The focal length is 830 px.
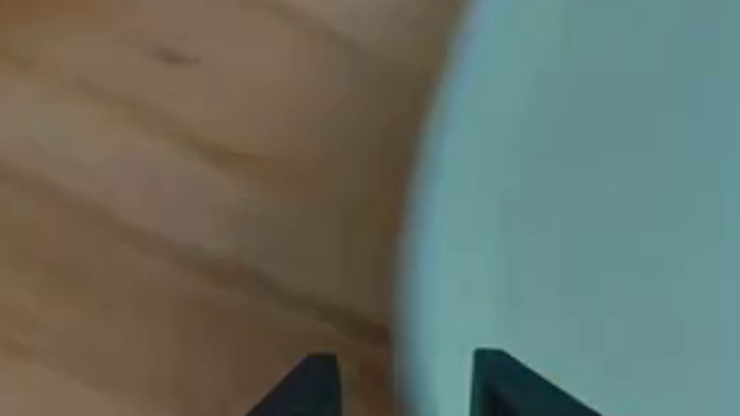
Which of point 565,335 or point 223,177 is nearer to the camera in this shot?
point 223,177

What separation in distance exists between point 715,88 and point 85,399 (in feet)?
0.391

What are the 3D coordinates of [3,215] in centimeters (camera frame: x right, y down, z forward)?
(-5.5, 0.1, 12.1)

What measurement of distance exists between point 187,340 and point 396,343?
0.119ft

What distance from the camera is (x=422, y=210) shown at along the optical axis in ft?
0.446

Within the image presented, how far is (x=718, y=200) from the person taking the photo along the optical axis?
0.499 feet

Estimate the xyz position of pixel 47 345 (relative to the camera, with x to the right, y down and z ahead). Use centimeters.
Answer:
(-5.1, 2.2, 12.8)

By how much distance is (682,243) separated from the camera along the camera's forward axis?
152mm

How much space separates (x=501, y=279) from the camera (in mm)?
144

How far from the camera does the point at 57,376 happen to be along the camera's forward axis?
13.0 centimetres

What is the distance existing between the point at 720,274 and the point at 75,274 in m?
0.115

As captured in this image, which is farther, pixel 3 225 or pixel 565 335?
pixel 565 335

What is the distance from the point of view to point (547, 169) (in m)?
0.141

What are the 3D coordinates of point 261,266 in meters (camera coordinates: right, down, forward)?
(-0.018, 0.010, 0.134)

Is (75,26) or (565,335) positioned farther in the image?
(565,335)

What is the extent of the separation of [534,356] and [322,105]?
0.193ft

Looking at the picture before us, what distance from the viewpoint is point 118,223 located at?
126 mm

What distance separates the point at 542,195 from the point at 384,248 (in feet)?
0.093

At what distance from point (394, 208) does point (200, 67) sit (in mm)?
39

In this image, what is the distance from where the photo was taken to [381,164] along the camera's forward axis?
135 millimetres

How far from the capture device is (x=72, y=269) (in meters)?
0.126
